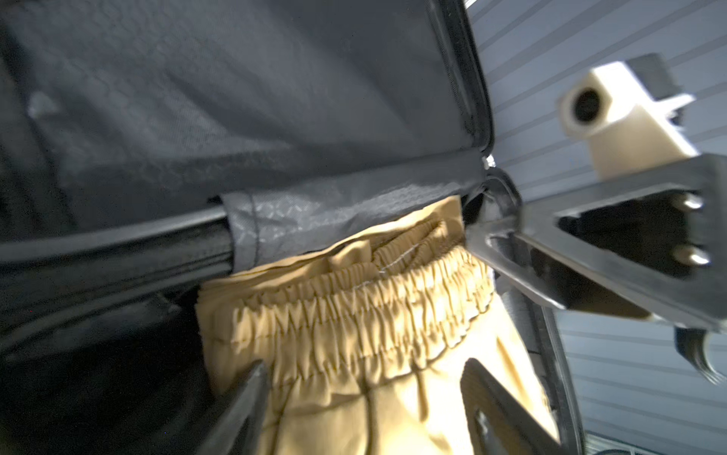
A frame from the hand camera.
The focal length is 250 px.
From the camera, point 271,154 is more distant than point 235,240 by 3.4 cm.
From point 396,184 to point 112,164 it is 11.0 cm.
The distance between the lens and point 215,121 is 9.7 cm.
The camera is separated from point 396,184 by 13.6 cm.
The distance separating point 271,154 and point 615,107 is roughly 19.6 cm.
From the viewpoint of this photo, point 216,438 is 6.3 cm away.
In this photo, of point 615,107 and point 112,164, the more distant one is point 615,107.
